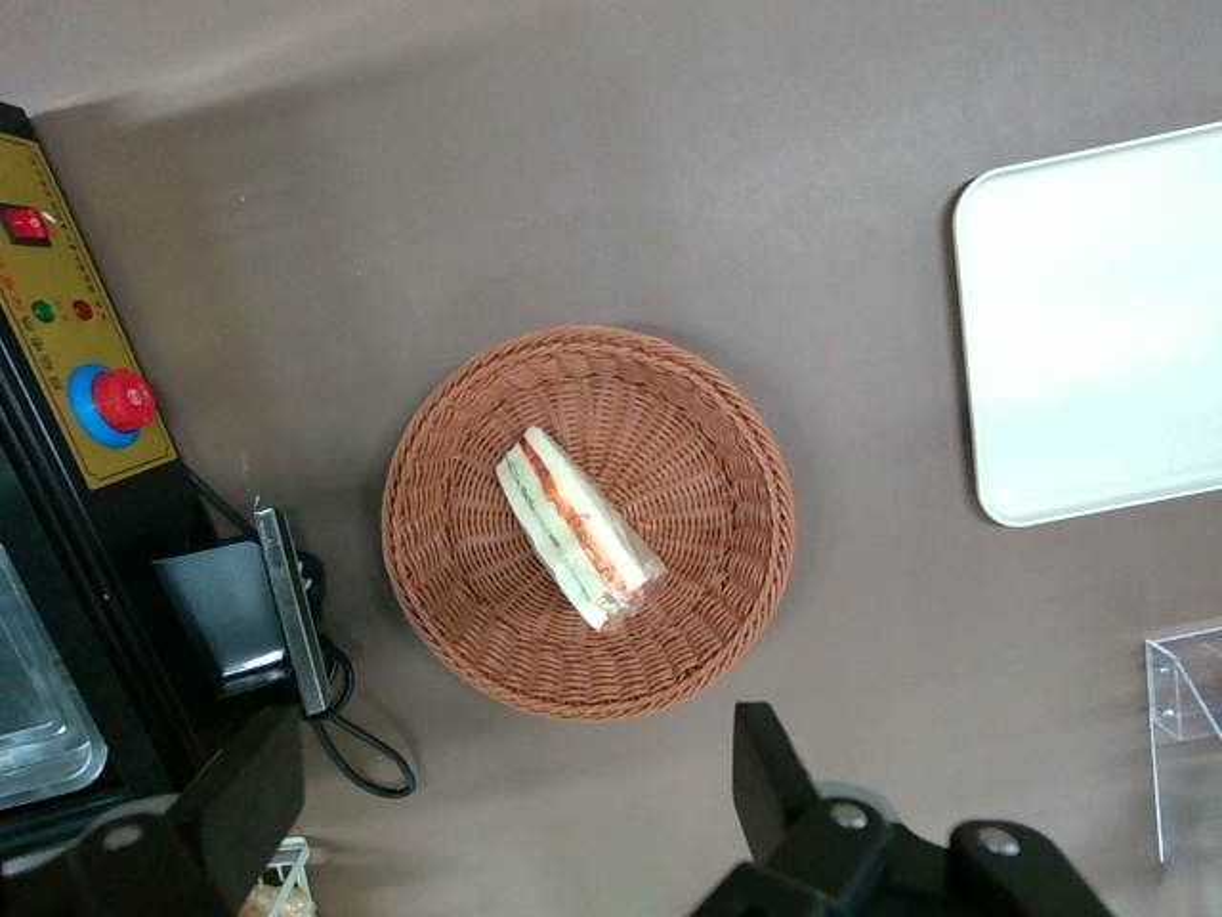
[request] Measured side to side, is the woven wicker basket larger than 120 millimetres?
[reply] Yep
